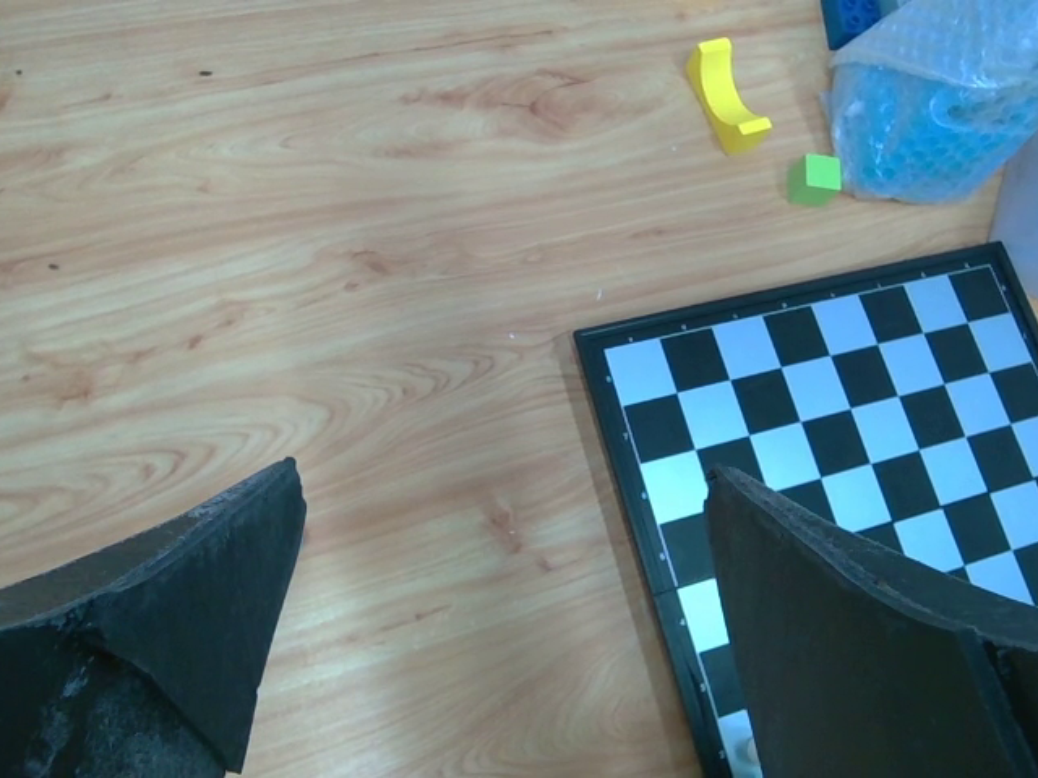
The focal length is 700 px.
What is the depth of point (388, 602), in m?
0.39
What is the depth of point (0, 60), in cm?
43.4
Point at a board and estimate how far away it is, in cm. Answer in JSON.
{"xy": [863, 384], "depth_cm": 43.9}
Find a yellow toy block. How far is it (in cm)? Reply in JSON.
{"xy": [743, 128], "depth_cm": 47.0}
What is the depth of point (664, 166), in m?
0.48
